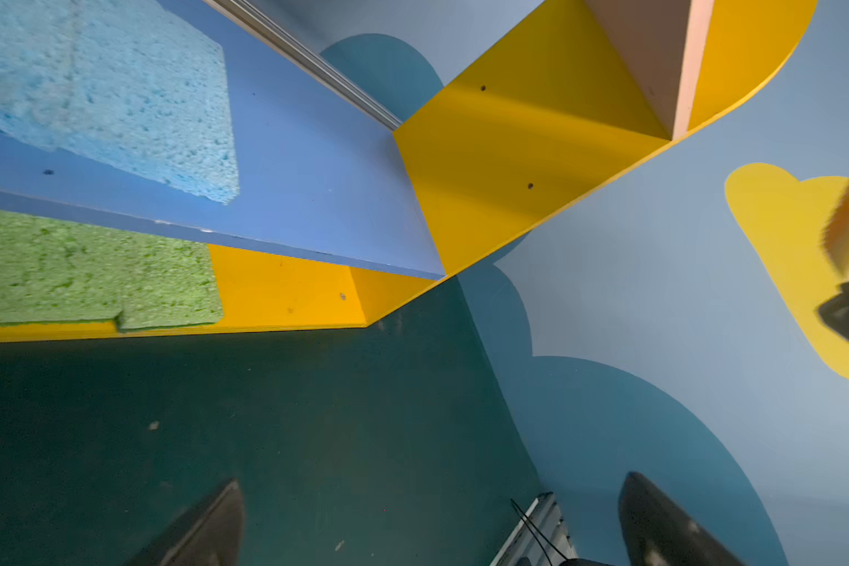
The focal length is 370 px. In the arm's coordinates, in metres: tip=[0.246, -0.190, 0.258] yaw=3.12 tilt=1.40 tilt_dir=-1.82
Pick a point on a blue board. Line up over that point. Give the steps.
Blue board: pixel (326, 201)
Where the gripper would land: below the image
Error right in the image ≈ -0.002 m
Error up in the image ≈ 0.224 m
Image right, in the arm's axes = (cos(yaw), sin(yaw)) = (cos(3.12), sin(3.12)) = (-1.000, 0.022)
Image up, in the arm's axes = (-sin(yaw), cos(yaw)) = (-0.022, -1.000)
Move = error right * image right + error up * image up = -0.002 * (-1.000, 0.022) + 0.224 * (-0.022, -1.000) = (-0.003, -0.224) m
Goal = tip + move = (0.246, -0.190) + (-0.003, -0.224) = (0.243, -0.414) m
Distance to move = sqrt((-0.003)^2 + (-0.224)^2) = 0.224 m
Lined up before moving (within 0.02 m)? 0.224 >= 0.02, so no
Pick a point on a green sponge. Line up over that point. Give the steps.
Green sponge: pixel (9, 268)
Where the gripper would land: below the image
Error right in the image ≈ -0.117 m
Error up in the image ≈ 0.129 m
Image right, in the arm's axes = (cos(yaw), sin(yaw)) = (cos(3.12), sin(3.12)) = (-1.000, 0.022)
Image up, in the arm's axes = (-sin(yaw), cos(yaw)) = (-0.022, -1.000)
Move = error right * image right + error up * image up = -0.117 * (-1.000, 0.022) + 0.129 * (-0.022, -1.000) = (0.114, -0.132) m
Goal = tip + move = (0.246, -0.190) + (0.114, -0.132) = (0.360, -0.322) m
Distance to move = sqrt(0.114^2 + (-0.132)^2) = 0.174 m
Lined up before moving (within 0.02 m)? 0.174 >= 0.02, so no
